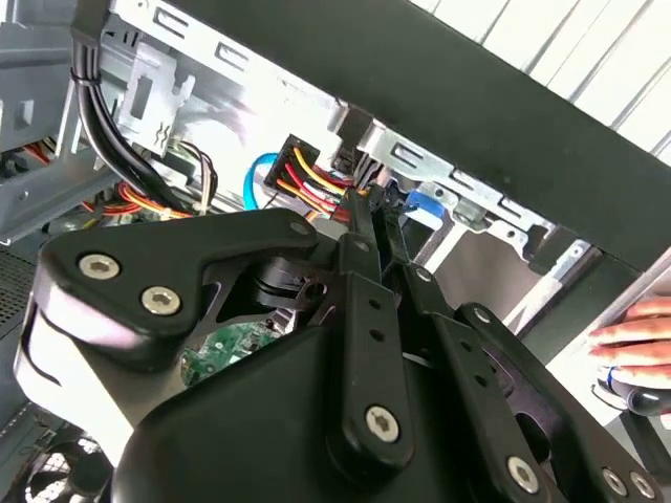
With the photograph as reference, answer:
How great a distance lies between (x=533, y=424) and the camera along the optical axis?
0.099m

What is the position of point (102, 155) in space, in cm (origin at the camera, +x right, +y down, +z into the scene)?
(-11.8, -4.8, 20.9)

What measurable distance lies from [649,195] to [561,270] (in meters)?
0.041

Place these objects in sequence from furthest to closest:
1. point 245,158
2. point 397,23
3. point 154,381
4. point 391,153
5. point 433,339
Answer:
point 245,158 → point 391,153 → point 397,23 → point 433,339 → point 154,381

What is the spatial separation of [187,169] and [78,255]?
278 mm

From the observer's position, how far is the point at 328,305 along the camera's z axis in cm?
10.1

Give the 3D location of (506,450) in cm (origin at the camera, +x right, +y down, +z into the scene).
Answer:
(2.8, 3.3, 6.8)

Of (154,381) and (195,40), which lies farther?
(195,40)

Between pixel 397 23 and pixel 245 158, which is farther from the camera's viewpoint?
pixel 245 158

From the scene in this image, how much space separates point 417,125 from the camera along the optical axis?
0.466 ft

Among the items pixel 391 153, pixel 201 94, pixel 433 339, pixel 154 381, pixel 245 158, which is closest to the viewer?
pixel 154 381

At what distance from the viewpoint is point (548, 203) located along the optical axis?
0.494ft

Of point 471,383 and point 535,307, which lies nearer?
point 471,383

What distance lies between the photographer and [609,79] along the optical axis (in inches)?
11.39

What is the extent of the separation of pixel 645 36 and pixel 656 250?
207 mm

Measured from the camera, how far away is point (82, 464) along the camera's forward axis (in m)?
0.348

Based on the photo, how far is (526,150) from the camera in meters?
0.143

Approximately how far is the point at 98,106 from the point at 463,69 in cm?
16.0

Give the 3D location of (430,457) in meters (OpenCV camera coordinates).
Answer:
(0.016, 0.036, 0.070)

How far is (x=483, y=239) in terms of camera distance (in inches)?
11.12

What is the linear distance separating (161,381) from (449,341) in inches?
2.38

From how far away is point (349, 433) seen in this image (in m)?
0.060

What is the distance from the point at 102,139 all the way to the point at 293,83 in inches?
4.62
